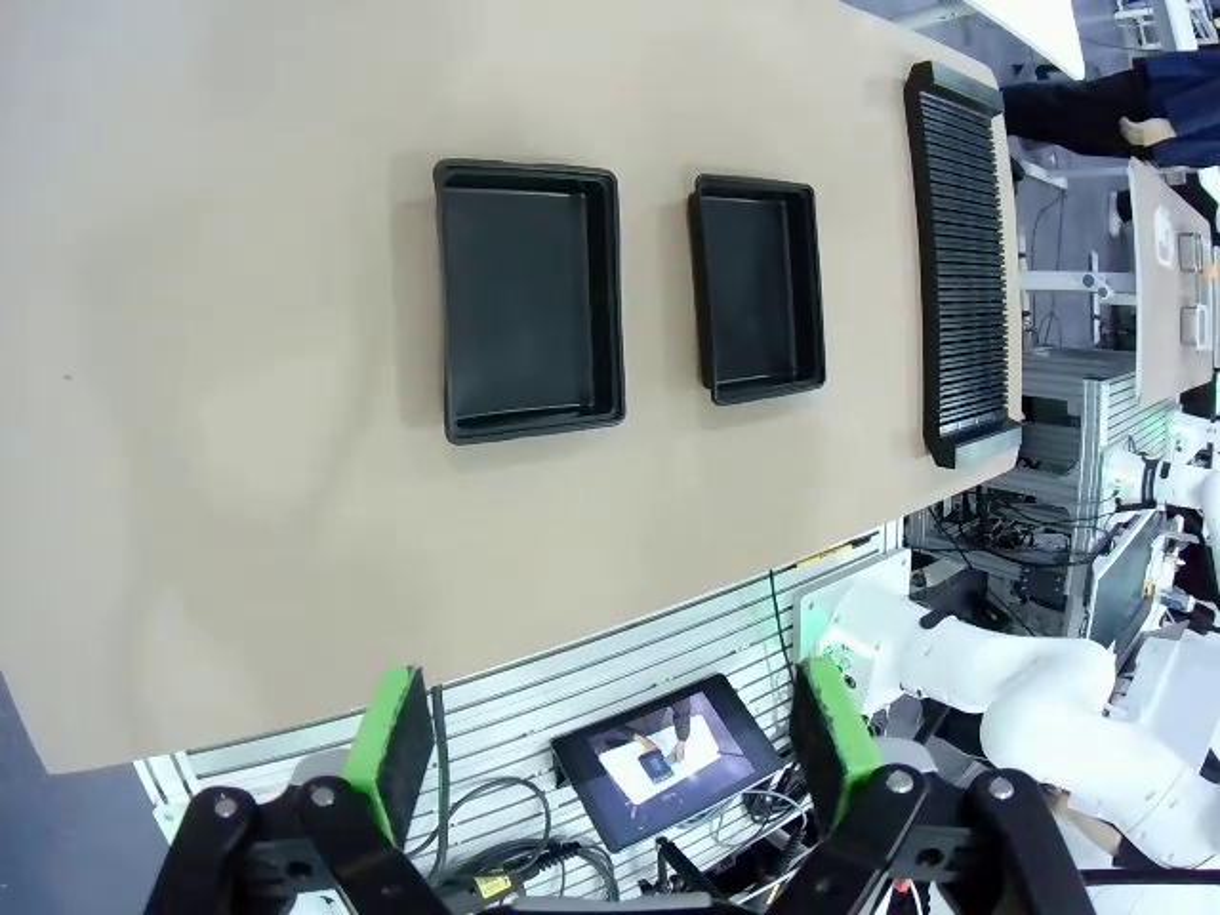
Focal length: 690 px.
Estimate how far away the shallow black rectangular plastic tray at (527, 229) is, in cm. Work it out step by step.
Real span ~ 19.0 cm
Edge pixels: (525, 165), (536, 433)
Apparent span = sqrt((536 - 525)**2 + (433 - 165)**2) = 268 px
Distance from the camera = focal length * real span / apparent span = 690 * 19.0 / 268 = 48.9 cm
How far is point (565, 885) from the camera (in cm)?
77.5
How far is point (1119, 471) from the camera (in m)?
1.452
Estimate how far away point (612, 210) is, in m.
0.483
